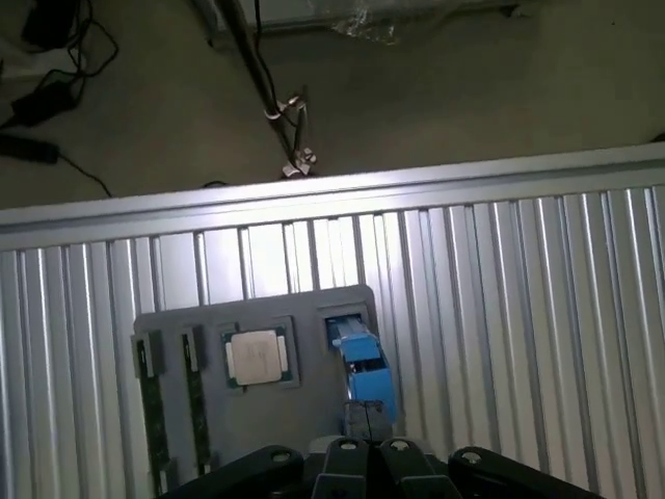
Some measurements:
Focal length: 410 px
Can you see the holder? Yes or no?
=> Yes
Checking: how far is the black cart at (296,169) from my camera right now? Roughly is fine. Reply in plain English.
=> This image doesn't seem to have a black cart in it.
